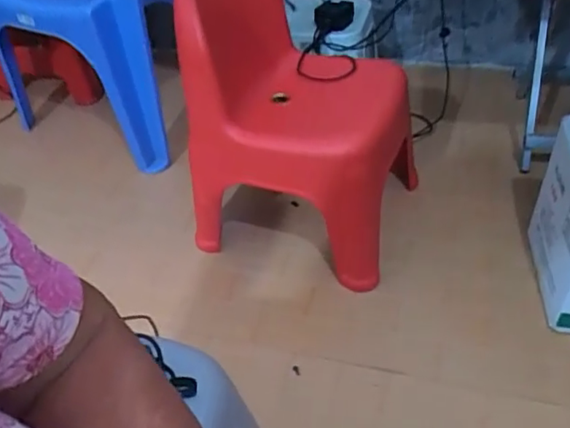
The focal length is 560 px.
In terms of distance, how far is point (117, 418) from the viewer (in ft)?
0.85

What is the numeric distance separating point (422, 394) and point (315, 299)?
0.847 ft

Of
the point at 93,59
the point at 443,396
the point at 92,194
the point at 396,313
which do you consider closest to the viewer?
the point at 443,396

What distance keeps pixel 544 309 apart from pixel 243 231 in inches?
24.80

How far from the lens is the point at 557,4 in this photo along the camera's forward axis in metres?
1.46

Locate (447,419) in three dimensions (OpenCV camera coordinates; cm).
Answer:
(26.6, 33.6, 91.2)

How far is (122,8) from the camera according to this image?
1138mm

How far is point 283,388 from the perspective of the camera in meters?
0.96

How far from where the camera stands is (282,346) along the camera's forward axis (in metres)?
1.04

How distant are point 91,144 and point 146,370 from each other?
137.2 centimetres

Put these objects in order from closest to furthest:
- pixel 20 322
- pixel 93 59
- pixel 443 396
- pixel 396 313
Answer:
pixel 20 322 → pixel 443 396 → pixel 396 313 → pixel 93 59

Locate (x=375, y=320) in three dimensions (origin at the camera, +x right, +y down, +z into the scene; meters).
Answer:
(0.171, 0.201, 1.053)

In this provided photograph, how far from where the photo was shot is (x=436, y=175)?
1457 mm

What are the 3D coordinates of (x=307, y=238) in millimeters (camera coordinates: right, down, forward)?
(50, 53, 1203)

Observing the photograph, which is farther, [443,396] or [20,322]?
[443,396]

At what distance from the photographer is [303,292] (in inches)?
43.06

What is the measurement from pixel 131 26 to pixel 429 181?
0.81m

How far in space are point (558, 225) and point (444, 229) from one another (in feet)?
0.80

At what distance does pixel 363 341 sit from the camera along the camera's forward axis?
1016 millimetres

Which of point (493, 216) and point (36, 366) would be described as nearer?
point (36, 366)

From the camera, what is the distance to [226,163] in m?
1.06

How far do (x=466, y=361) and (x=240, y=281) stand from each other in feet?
1.49

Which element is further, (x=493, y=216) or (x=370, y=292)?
(x=493, y=216)
